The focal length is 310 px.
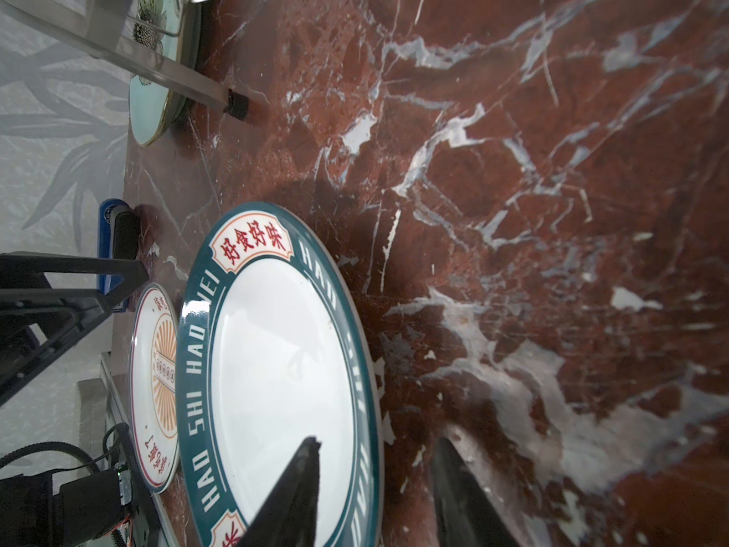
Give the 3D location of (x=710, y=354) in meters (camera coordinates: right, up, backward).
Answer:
(0.078, -0.017, -0.067)

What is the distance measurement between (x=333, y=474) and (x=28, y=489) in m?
0.398

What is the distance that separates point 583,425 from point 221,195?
0.861 feet

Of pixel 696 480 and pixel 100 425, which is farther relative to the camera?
pixel 100 425

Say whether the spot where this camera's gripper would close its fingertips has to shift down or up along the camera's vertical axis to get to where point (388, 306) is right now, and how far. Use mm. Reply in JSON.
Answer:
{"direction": "up", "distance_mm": 38}

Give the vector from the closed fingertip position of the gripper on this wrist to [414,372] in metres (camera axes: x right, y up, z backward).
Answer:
(0.018, 0.015, -0.026)

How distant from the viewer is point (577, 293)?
0.277ft

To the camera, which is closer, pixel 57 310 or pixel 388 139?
pixel 388 139

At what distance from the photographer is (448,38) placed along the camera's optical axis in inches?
4.54

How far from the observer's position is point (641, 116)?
77 millimetres

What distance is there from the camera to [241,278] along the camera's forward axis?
0.671 ft

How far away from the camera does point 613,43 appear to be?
0.081 meters

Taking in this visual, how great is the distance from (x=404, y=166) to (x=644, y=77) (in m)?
0.075

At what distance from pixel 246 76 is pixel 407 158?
0.560 ft

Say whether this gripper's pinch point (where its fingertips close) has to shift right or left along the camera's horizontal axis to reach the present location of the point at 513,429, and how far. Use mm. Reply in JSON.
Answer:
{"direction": "right", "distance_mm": 45}

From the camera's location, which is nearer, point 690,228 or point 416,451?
point 690,228

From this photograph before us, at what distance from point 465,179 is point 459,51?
0.045m

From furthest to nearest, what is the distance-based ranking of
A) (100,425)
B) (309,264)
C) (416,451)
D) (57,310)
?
1. (100,425)
2. (57,310)
3. (309,264)
4. (416,451)

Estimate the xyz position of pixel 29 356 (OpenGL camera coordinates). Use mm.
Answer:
(-171, -39, -161)

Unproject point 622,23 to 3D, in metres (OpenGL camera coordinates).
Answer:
(0.068, 0.062, -0.080)

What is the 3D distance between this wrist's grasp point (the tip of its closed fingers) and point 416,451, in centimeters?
3.3

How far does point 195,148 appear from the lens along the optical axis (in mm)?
295

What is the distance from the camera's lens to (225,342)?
0.730 feet

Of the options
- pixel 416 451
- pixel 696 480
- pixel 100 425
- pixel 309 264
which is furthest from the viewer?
pixel 100 425

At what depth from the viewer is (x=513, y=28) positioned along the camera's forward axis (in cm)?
9.9

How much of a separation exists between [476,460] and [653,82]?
4.40 inches

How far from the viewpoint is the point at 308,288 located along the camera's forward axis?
0.154 meters
